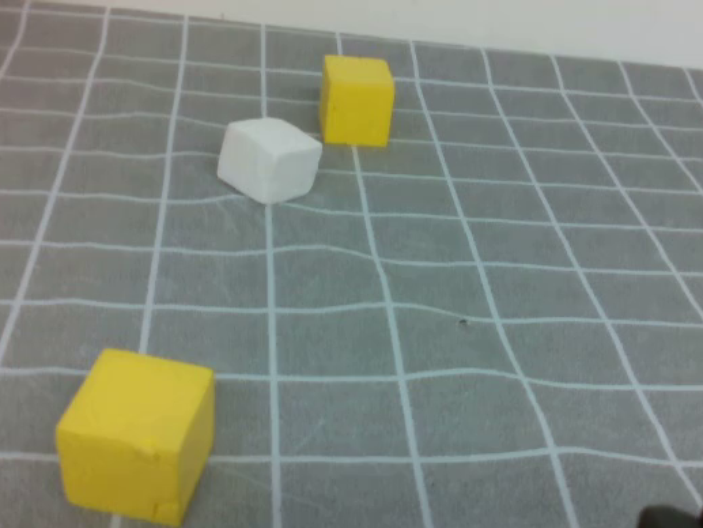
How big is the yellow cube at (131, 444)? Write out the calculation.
Physical span ≈ 4.5 cm
Opposite edges: (117, 512), (151, 357)
Apparent span = √((151 − 117)² + (512 − 357)²) = 159 px
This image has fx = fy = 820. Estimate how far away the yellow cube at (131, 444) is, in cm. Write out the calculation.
Depth = focal length × physical span ÷ apparent span = 820 × 4.5 ÷ 159 = 23.2 cm
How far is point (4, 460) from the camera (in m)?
0.248
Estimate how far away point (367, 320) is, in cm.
32.1
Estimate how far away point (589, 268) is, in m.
0.369
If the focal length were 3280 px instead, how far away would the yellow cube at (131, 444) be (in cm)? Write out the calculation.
Depth = focal length × physical span ÷ apparent span = 3280 × 4.5 ÷ 159 = 92.8 cm
